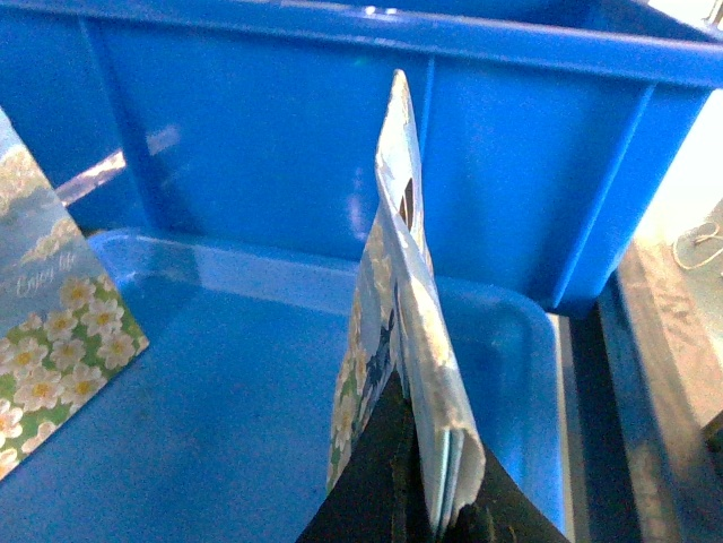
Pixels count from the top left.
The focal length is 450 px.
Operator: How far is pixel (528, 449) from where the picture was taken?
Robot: Roughly 203 mm from the viewpoint.
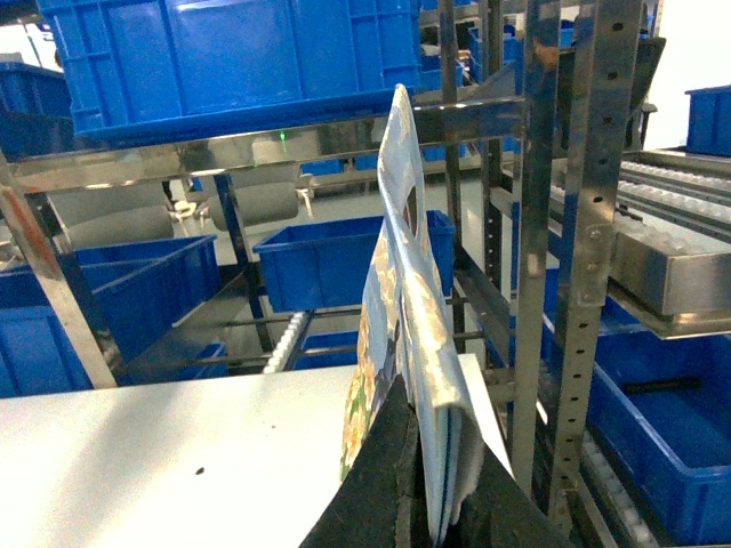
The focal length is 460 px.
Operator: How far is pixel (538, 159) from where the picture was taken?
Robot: Roughly 541 mm from the viewpoint.
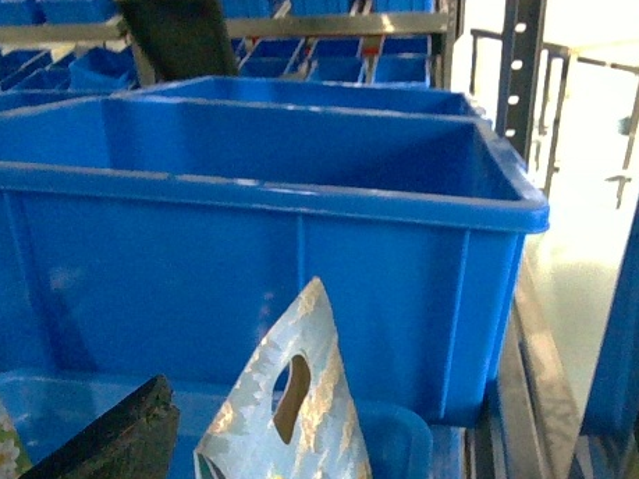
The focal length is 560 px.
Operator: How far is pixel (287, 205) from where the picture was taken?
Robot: Roughly 330 mm from the viewpoint.
